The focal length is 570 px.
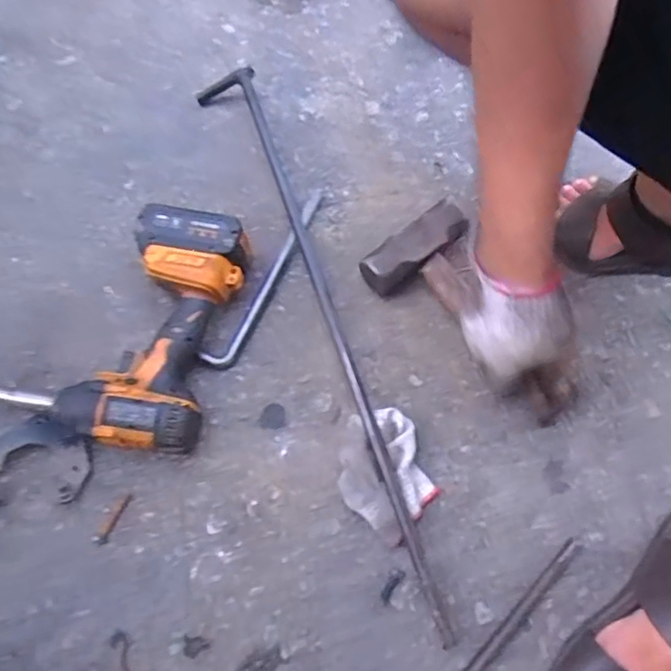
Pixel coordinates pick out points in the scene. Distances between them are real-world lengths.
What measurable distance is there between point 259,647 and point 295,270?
1.236ft

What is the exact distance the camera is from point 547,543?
556 millimetres

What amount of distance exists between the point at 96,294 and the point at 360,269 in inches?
11.47

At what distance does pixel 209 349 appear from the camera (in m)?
0.60

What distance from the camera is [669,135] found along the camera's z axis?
47.1 cm

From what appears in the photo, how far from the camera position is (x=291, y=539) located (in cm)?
55.2

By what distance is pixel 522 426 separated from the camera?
590 mm

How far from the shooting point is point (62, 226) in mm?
654

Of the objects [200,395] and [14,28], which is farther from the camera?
[14,28]

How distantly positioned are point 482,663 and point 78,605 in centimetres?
37.7

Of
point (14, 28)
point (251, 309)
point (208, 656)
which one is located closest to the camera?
point (208, 656)

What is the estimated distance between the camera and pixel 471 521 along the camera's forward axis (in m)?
0.56

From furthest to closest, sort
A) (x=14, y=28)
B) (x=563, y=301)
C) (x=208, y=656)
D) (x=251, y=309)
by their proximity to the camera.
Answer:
(x=14, y=28)
(x=251, y=309)
(x=208, y=656)
(x=563, y=301)

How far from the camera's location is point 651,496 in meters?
0.57

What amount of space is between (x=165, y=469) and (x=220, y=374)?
0.11 meters

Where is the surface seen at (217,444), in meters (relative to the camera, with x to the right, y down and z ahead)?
(-0.119, 0.111, 0.574)

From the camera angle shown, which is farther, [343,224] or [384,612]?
[343,224]

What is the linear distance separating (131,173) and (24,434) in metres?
0.32

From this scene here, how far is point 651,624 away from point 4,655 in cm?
57.6

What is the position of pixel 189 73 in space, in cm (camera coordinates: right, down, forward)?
(-18.6, -33.4, 72.2)

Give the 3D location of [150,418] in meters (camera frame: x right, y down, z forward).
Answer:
(-0.170, 0.076, 0.522)

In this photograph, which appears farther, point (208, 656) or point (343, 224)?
point (343, 224)

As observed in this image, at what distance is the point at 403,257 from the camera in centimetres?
59.2
